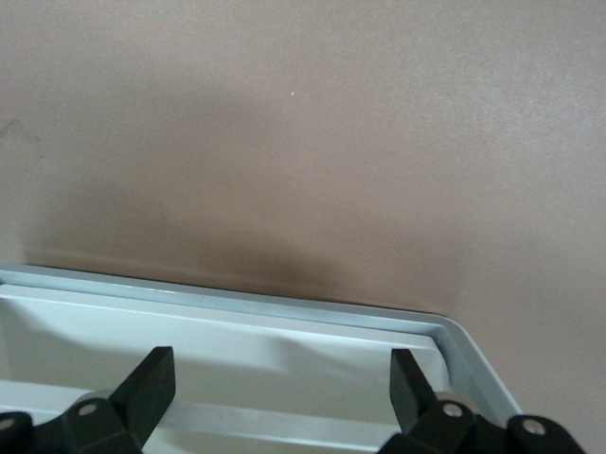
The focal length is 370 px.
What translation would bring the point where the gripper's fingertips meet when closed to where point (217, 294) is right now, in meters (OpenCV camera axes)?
(-0.040, -0.026, 0.044)

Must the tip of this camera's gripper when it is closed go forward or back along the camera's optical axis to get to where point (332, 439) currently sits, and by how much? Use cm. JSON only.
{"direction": "back", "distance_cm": 3.0}

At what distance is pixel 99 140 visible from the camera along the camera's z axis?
196mm

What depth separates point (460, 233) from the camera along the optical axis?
0.669 ft

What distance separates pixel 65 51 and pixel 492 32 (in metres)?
0.21

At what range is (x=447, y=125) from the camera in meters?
0.18

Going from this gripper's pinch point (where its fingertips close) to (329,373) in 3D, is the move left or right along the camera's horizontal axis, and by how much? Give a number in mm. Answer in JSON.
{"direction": "right", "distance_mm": 24}

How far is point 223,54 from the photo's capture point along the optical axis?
0.18 m

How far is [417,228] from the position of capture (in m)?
0.20

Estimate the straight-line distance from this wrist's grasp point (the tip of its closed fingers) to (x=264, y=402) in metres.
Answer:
0.06

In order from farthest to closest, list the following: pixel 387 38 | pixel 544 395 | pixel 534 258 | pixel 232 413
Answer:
pixel 544 395 > pixel 534 258 > pixel 387 38 > pixel 232 413

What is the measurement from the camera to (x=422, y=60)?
17.6 cm

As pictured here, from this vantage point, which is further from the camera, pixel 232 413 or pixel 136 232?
pixel 136 232

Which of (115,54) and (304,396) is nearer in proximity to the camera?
(115,54)

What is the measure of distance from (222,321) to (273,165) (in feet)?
0.29

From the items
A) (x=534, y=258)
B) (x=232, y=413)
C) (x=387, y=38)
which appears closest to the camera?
(x=232, y=413)

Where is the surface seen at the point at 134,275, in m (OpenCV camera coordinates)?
(-0.104, 0.027, 0.223)

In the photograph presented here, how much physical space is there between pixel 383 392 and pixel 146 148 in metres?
0.19

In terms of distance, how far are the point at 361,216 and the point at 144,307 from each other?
129mm

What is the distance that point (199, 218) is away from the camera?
208mm

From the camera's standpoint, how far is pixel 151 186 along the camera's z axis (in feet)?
0.67

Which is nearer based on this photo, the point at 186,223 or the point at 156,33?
the point at 156,33

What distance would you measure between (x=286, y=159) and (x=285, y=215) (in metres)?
0.03

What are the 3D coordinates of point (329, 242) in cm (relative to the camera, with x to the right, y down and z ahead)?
(1.4, 0.7, 20.9)

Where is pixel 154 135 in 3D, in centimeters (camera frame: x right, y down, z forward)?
(-8.0, -5.1, 19.4)

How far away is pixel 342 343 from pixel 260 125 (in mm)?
124

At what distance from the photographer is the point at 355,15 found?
171 millimetres
